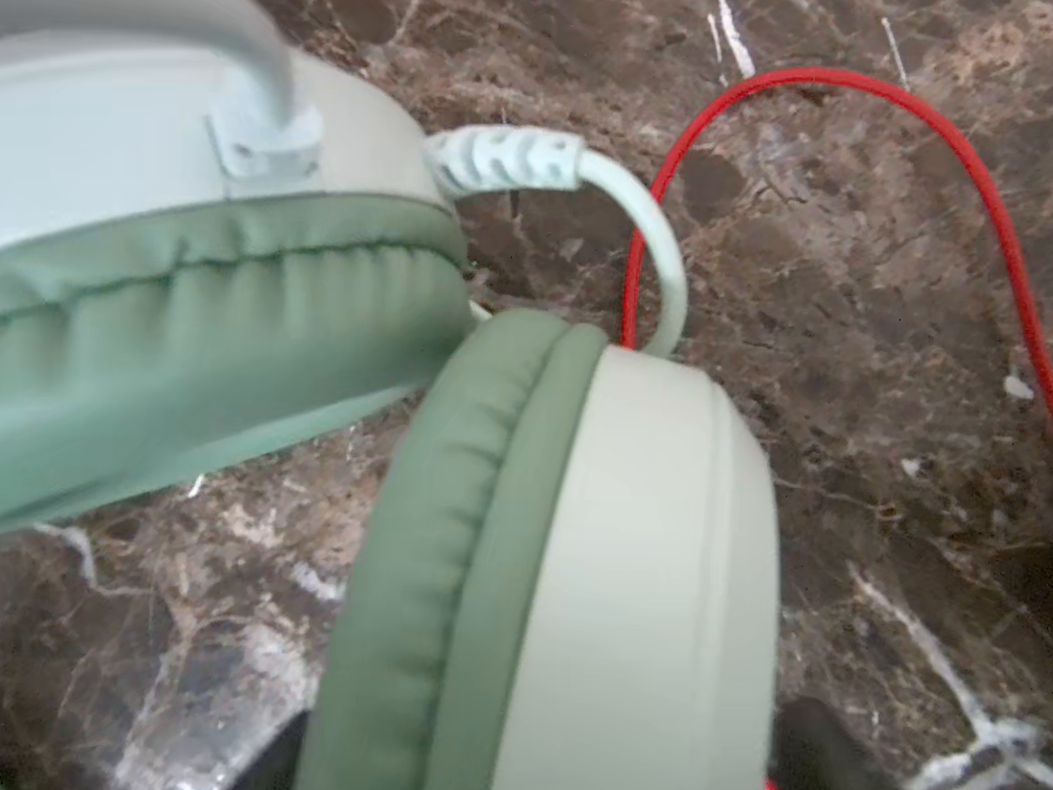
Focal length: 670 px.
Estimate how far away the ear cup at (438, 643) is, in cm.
7.1
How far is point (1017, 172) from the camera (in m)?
0.165
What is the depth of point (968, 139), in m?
0.167
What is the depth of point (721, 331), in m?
0.164
